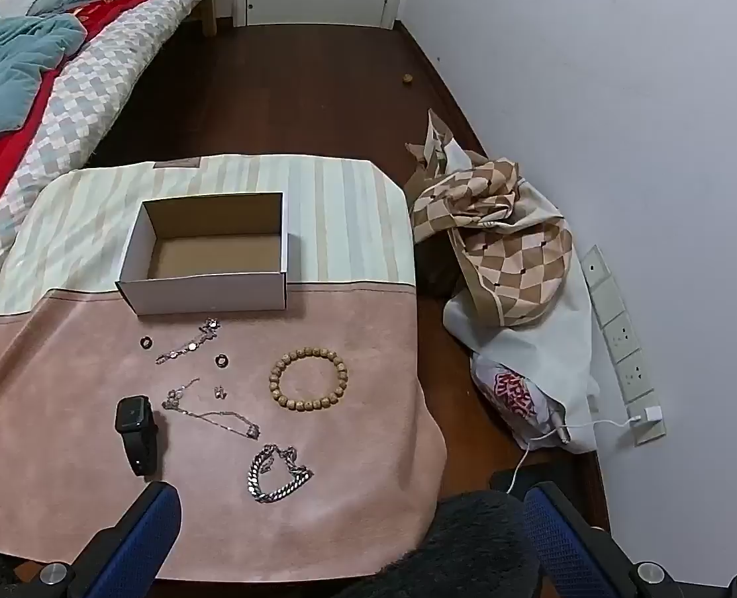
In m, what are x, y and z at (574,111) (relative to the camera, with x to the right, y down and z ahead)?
(0.507, -0.488, 0.852)

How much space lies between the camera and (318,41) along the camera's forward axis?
1876 mm

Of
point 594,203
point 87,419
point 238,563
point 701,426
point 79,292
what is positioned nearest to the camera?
point 238,563

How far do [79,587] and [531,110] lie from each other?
50.10 inches

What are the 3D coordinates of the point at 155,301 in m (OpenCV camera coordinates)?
(-0.230, -0.004, 0.404)

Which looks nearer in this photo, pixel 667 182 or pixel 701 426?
pixel 701 426

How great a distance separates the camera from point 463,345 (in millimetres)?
978

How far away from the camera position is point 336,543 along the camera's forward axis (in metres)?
0.326

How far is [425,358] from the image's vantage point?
94.7 cm

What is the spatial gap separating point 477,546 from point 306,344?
10.63 inches

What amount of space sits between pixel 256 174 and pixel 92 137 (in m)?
0.414

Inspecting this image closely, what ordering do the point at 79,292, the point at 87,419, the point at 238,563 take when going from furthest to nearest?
the point at 79,292, the point at 87,419, the point at 238,563

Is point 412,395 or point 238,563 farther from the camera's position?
point 412,395

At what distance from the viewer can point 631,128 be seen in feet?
2.218

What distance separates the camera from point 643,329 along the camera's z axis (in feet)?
2.258

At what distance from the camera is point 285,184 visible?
1.837 ft

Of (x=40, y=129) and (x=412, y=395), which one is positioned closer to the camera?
(x=412, y=395)

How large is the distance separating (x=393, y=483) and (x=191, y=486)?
0.196 metres

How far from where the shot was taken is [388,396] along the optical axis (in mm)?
416

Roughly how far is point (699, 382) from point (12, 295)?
108.7 cm

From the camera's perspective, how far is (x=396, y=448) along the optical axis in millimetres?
386

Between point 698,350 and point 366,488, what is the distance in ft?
2.065

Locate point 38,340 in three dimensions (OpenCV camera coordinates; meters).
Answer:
(-0.393, 0.030, 0.370)
